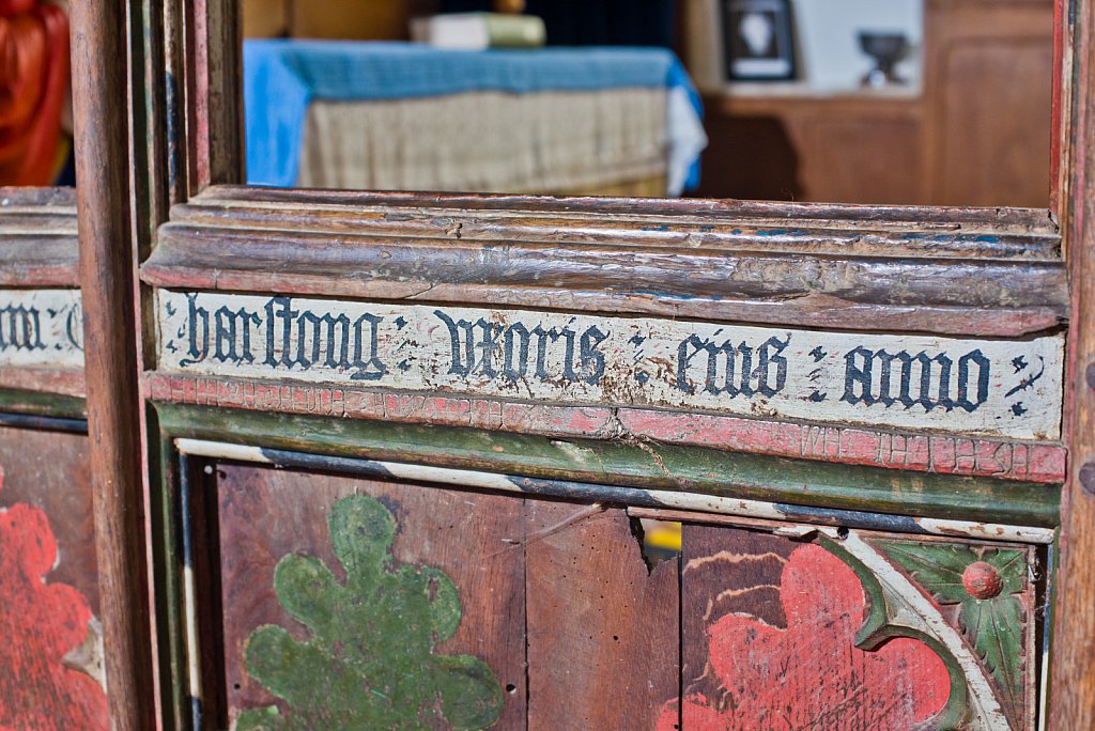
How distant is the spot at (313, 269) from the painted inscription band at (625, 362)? About 0.22 meters
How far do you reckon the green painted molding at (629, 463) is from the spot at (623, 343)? About 0.08 meters
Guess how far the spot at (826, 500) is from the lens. About 1.19 meters
